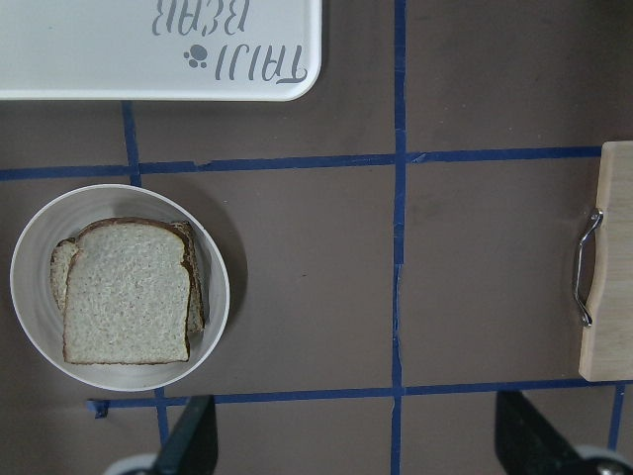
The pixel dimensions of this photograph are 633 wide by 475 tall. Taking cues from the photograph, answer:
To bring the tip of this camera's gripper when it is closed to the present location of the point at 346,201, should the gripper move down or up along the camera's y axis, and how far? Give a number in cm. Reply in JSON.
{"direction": "up", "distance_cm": 9.2}

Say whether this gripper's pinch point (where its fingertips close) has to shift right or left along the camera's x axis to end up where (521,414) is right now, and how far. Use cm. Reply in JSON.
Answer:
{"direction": "right", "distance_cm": 4.5}

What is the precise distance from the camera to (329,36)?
1.313 ft

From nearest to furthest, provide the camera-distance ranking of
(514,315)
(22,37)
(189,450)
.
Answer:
(189,450), (22,37), (514,315)

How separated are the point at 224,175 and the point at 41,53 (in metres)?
0.186

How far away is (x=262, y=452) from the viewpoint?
0.489m

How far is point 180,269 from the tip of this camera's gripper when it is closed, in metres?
0.281

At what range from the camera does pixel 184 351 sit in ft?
1.407

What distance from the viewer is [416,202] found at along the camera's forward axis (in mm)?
433

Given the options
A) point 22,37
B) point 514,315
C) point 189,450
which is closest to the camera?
point 189,450

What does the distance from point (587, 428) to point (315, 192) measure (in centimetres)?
38.7

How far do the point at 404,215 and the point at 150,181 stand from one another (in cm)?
23.8

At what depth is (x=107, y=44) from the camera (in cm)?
39.6

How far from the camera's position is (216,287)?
1.443 ft

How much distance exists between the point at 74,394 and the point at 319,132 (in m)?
0.364

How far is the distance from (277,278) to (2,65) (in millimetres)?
306

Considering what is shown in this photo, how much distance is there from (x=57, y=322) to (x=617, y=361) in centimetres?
55.3

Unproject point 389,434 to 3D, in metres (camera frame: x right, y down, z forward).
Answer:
(0.075, 0.209, 0.486)

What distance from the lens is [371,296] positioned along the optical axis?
17.82 inches

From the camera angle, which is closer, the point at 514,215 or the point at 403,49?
the point at 403,49

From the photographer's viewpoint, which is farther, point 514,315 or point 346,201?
point 514,315

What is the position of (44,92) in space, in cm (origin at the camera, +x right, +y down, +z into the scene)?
(-24.0, -12.7, 40.0)

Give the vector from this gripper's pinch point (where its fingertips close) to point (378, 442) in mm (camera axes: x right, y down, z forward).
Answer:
(52, 160, 328)

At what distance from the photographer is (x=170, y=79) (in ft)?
1.322

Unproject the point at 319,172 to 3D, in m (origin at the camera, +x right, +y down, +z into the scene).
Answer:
(0.001, -0.060, 0.426)

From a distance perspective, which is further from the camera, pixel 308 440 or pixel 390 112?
pixel 308 440

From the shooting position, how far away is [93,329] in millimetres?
406
